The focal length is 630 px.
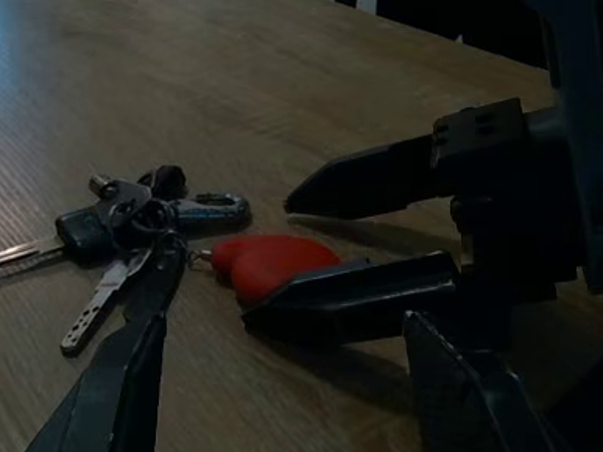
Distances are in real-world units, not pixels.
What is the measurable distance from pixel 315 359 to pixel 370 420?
29mm

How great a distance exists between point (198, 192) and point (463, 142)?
14.1 cm

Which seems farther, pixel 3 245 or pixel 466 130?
pixel 3 245

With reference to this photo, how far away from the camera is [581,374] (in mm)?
220

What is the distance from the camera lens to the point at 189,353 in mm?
209

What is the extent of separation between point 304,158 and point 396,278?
150mm

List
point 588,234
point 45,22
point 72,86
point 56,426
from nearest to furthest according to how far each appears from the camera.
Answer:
point 56,426
point 588,234
point 72,86
point 45,22

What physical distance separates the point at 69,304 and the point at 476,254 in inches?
5.63

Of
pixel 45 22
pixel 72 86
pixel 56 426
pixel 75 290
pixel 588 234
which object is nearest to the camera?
pixel 56 426

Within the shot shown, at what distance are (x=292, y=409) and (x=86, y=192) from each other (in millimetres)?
156

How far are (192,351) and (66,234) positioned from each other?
8.1 cm

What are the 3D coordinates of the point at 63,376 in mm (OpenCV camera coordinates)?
(-78, 49, 193)

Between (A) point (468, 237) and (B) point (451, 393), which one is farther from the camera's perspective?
(A) point (468, 237)

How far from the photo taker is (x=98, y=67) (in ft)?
1.38

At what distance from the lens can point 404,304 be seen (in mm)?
192

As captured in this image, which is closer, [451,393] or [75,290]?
[451,393]

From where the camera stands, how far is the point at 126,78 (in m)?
0.41

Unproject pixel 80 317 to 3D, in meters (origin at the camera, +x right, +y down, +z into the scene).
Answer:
(-0.079, 0.032, 0.214)

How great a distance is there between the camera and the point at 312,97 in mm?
410

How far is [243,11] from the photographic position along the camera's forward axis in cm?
56.9

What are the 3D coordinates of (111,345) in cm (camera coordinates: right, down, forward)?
(-2.8, 1.7, 8.9)

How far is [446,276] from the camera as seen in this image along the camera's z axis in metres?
0.19

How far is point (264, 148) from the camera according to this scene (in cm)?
34.1
